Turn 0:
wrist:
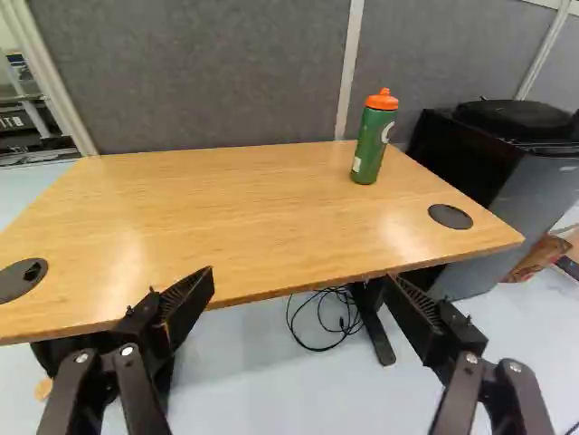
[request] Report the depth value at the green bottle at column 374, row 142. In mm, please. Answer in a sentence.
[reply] The green bottle at column 374, row 142 lies at roughly 512 millimetres from the camera.
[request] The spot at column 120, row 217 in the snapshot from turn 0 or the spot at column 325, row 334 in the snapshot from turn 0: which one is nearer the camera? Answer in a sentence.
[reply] Between the spot at column 120, row 217 in the snapshot from turn 0 and the spot at column 325, row 334 in the snapshot from turn 0, the one more in the foreground is the spot at column 120, row 217 in the snapshot from turn 0.
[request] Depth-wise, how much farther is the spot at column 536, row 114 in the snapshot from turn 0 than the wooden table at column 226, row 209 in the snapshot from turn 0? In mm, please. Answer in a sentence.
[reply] The additional distance from the camera to the spot at column 536, row 114 in the snapshot from turn 0, beyond the wooden table at column 226, row 209 in the snapshot from turn 0, is 163 millimetres.
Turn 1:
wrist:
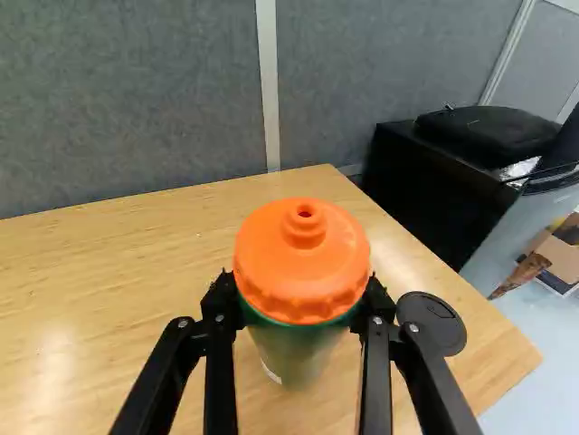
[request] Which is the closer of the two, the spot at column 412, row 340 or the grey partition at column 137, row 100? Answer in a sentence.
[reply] Looking at the spot at column 412, row 340 and the grey partition at column 137, row 100, what sits nearer the lens is the spot at column 412, row 340.
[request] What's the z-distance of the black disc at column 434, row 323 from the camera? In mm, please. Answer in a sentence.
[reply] The picture puts the black disc at column 434, row 323 at a depth of 295 millimetres.
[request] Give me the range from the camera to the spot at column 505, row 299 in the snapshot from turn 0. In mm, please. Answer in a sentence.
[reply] The distance between the camera and the spot at column 505, row 299 in the snapshot from turn 0 comes out to 1073 millimetres.
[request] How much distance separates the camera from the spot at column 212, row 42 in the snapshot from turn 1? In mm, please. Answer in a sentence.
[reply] The spot at column 212, row 42 in the snapshot from turn 1 appears at a camera distance of 436 millimetres.
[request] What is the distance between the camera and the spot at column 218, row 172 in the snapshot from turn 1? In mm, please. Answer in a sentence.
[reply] The spot at column 218, row 172 in the snapshot from turn 1 has a depth from the camera of 607 millimetres.
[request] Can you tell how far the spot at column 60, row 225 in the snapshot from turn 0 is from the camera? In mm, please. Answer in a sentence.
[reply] The camera depth at the spot at column 60, row 225 in the snapshot from turn 0 is 428 millimetres.
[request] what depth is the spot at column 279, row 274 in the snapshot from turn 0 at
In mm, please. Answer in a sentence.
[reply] Relative to the camera, the spot at column 279, row 274 in the snapshot from turn 0 sits at a depth of 356 millimetres.
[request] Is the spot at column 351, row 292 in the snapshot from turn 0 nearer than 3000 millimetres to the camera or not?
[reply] yes
